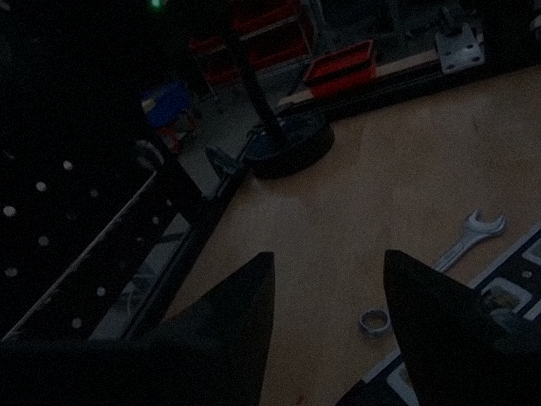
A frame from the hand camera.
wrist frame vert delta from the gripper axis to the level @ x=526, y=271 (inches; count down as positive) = 2.3
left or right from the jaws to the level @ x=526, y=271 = right
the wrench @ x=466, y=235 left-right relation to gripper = right
